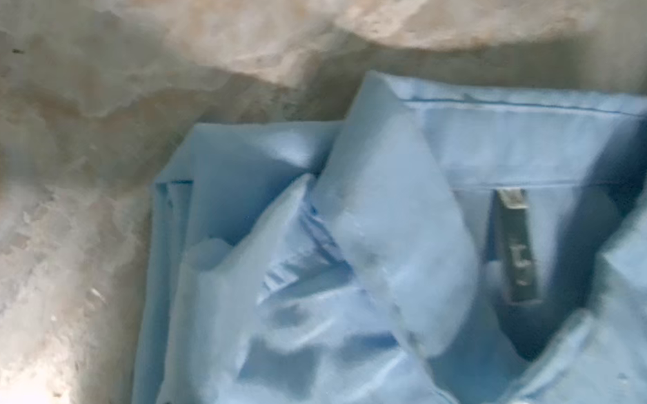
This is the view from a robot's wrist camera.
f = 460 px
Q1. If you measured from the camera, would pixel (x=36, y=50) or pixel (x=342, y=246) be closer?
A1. pixel (x=36, y=50)

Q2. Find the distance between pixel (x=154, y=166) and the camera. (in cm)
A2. approximately 13.5 centimeters

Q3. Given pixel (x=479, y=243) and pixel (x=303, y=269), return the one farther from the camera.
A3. pixel (x=479, y=243)

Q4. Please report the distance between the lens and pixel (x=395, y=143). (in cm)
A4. approximately 14.8 centimeters

